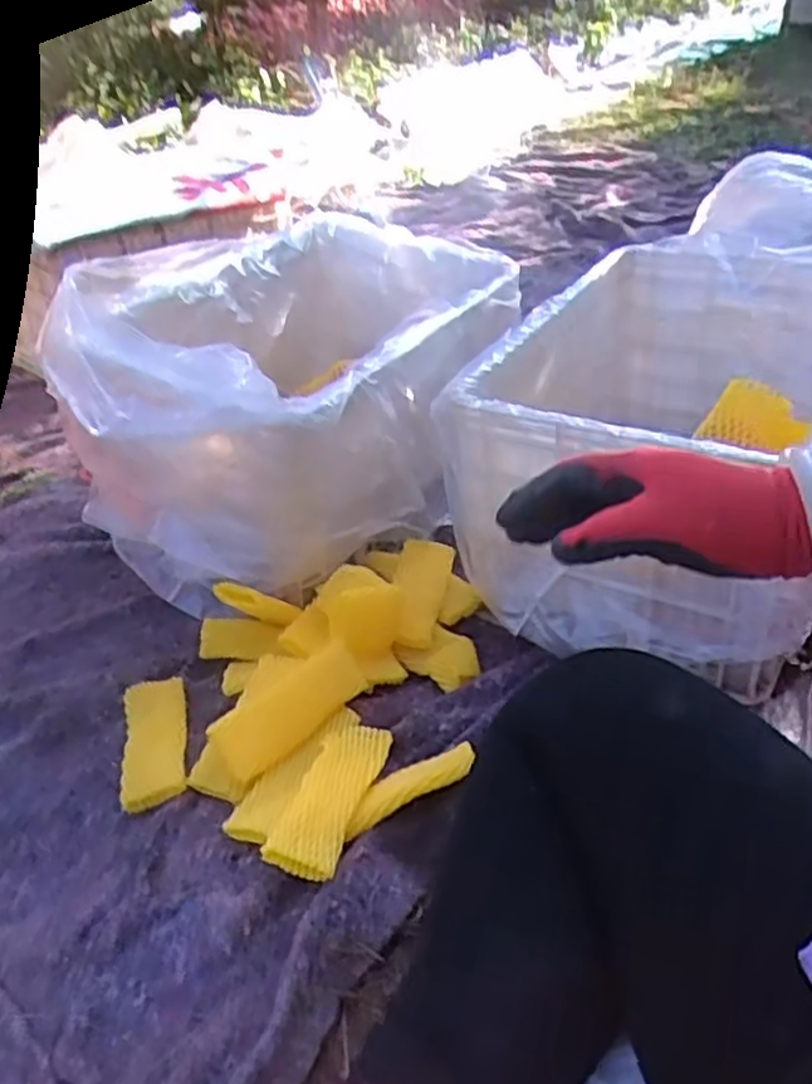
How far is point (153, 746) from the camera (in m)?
0.812
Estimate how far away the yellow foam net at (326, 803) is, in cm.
71.0
